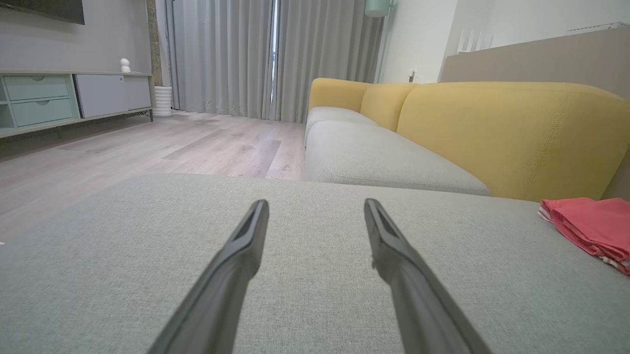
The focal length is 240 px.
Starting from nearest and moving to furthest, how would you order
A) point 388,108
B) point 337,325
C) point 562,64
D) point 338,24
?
point 337,325 < point 562,64 < point 388,108 < point 338,24

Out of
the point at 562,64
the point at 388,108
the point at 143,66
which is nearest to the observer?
the point at 562,64

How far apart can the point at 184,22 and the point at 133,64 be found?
1.068 meters

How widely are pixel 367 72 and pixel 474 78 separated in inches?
91.31

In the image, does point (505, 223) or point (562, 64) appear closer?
point (505, 223)

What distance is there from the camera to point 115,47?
232.6 cm

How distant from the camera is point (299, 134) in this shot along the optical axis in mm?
2826

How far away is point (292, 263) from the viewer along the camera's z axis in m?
0.263

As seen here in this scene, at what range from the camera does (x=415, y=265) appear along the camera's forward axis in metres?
0.069

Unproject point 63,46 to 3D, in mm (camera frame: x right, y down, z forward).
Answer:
(-2024, -1133, 1793)

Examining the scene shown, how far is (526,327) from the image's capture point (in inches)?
8.65

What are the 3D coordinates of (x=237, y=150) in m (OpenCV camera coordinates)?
(-0.637, -0.305, 1.975)

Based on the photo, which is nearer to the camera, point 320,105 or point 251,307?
point 251,307

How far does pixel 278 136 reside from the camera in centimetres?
261.6

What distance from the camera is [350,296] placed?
0.762ft

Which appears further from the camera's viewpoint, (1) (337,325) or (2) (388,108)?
(2) (388,108)

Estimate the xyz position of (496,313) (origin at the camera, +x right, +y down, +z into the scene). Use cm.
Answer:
(18.0, 12.5, 23.0)

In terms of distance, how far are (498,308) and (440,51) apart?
205.5cm

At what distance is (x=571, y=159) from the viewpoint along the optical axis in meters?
0.639

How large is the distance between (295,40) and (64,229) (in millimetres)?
3657

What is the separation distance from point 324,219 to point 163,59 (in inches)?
157.48

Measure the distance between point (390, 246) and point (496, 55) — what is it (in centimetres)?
163.8

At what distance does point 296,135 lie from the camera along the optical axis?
2770 millimetres
